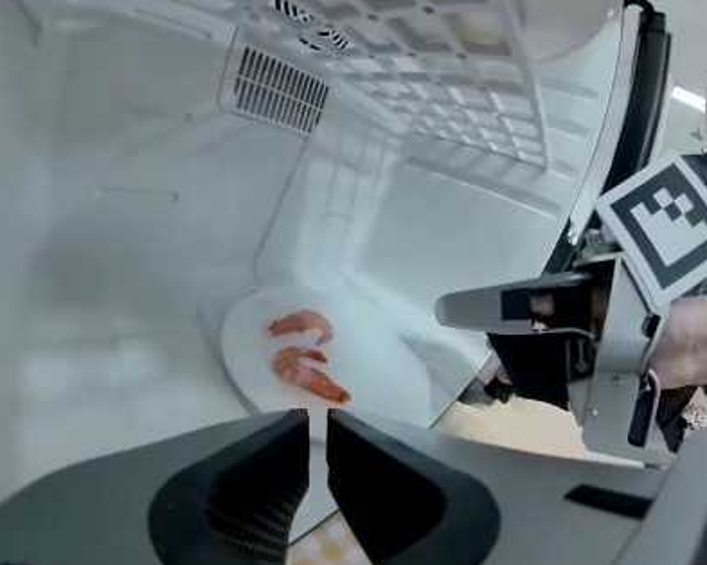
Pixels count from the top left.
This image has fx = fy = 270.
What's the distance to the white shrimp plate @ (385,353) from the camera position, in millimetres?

233 mm

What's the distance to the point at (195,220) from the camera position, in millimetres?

196 mm

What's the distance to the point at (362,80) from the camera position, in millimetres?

200 mm

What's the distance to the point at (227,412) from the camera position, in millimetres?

129 mm

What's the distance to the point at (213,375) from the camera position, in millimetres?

145 mm

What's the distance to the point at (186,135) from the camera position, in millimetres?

160 mm

